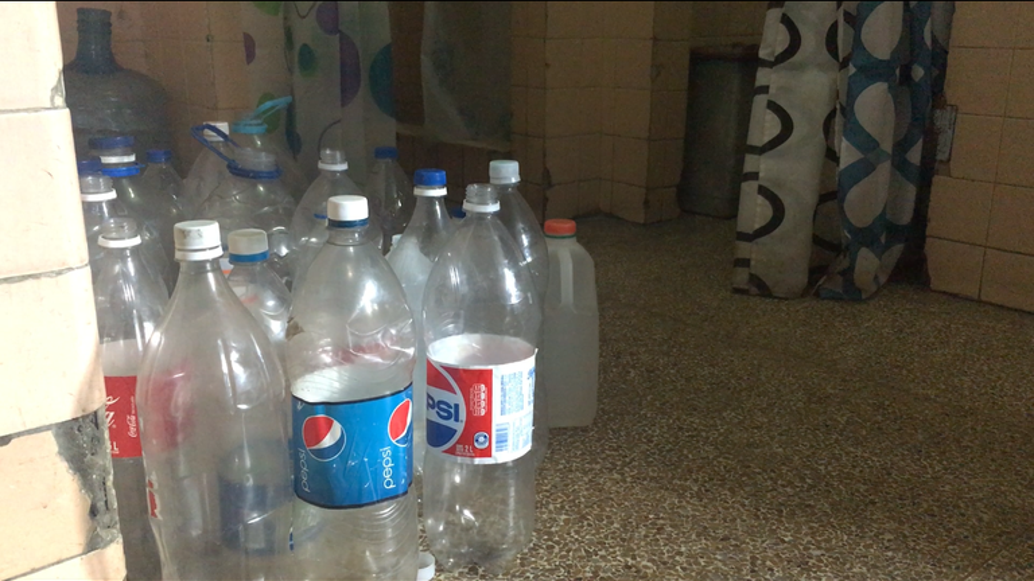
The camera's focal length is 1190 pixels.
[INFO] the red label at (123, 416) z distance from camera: 41.0 inches
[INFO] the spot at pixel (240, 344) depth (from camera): 39.9 inches
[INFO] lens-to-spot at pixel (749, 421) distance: 57.5 inches
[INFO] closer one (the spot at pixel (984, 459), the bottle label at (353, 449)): the bottle label at (353, 449)
